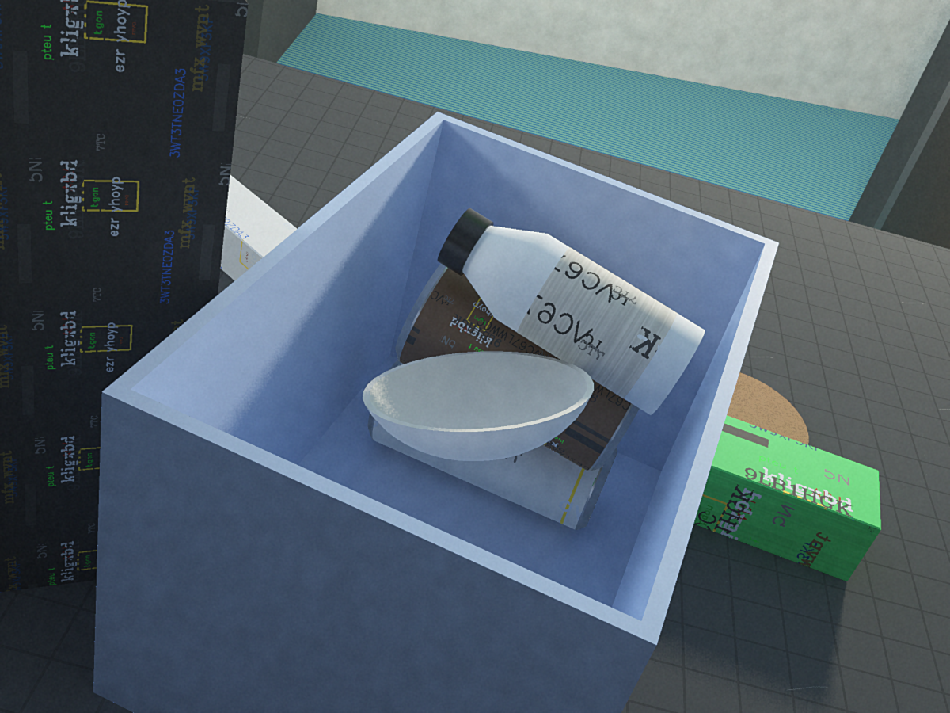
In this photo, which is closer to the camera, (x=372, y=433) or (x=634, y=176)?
(x=372, y=433)

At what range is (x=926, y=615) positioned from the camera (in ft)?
2.030

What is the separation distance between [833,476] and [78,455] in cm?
41.5

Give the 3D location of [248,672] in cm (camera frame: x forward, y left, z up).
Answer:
(41.4, 8.7, -12.2)

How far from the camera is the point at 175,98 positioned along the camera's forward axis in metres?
0.370

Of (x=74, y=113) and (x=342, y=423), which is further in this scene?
(x=342, y=423)

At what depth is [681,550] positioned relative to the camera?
14.41 inches

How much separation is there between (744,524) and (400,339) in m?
0.236

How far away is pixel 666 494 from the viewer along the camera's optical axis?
1.639 ft

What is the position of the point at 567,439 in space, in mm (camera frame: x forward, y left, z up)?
(533, -46, -41)

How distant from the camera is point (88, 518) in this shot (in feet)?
1.575

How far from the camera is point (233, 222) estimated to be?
28.13 inches

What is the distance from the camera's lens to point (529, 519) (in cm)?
60.3

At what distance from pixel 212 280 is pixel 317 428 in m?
0.192

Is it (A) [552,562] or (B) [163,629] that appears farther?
(A) [552,562]

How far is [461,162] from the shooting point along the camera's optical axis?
0.604 metres

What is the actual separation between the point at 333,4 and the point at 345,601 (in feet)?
11.042
